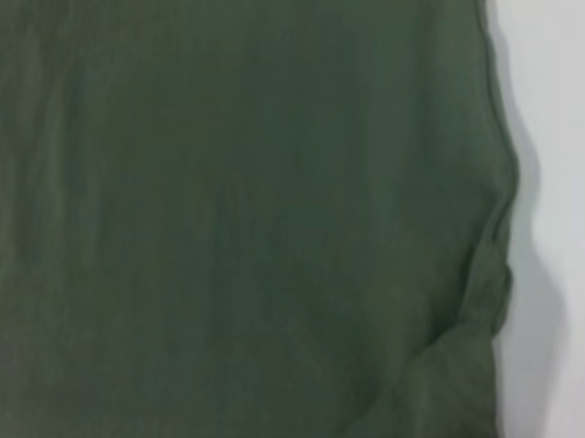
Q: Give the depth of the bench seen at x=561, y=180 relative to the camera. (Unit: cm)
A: It's roughly 22.7 centimeters from the lens.
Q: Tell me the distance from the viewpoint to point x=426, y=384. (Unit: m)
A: Roughly 0.205 meters from the viewpoint.
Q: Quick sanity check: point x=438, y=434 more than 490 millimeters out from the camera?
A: nope
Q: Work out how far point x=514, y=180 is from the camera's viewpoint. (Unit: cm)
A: 22.7 centimeters or so.
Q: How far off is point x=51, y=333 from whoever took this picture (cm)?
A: Roughly 28.2 centimeters from the viewpoint.
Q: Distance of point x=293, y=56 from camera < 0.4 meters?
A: yep
